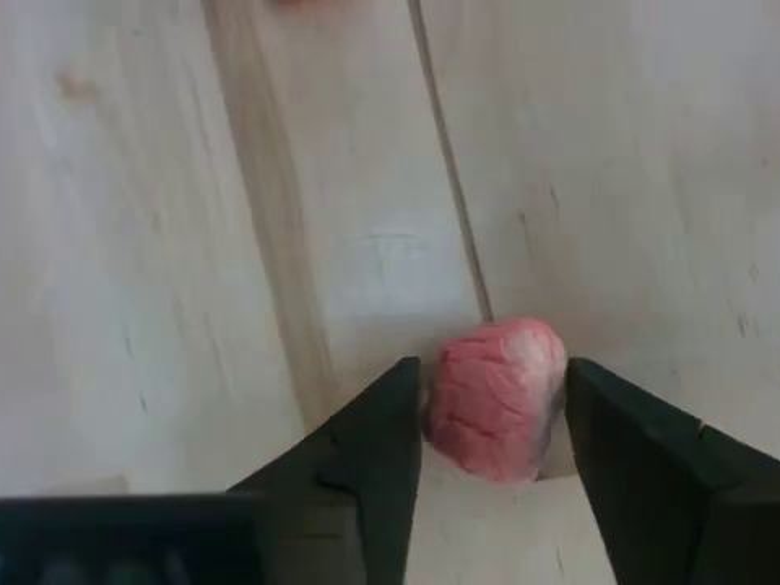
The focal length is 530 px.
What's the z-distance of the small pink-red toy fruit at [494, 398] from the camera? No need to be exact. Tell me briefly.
About 10 cm.

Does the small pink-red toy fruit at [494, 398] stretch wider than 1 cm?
Yes

